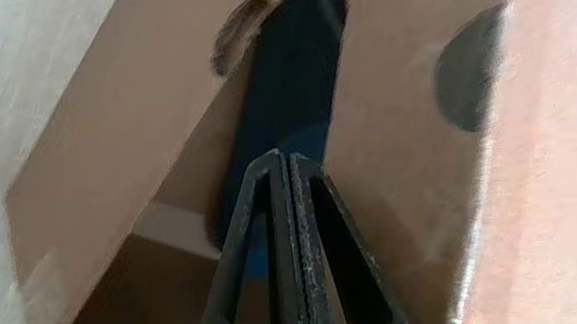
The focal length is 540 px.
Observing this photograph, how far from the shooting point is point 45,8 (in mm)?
254

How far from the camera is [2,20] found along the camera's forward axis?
247 mm

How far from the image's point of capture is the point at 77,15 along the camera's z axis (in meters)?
0.263

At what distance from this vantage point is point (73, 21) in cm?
26.3

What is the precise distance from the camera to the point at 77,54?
27.3 cm

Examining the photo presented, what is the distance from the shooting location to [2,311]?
331mm
